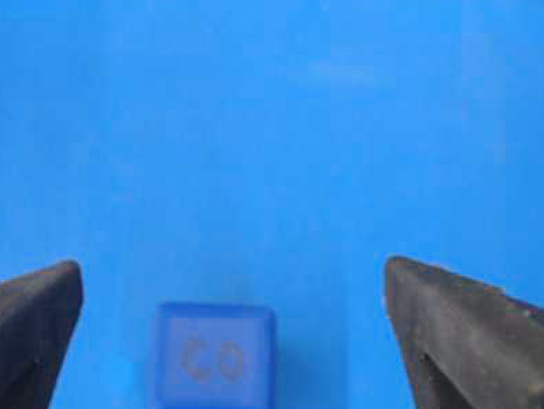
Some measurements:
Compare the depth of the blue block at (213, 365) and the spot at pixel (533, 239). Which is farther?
spot at pixel (533, 239)
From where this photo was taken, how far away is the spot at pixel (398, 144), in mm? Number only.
361
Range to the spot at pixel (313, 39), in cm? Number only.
37.4
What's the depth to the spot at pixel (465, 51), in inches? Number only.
14.9
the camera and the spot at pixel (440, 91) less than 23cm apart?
No
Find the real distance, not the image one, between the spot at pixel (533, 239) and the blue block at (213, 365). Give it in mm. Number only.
146
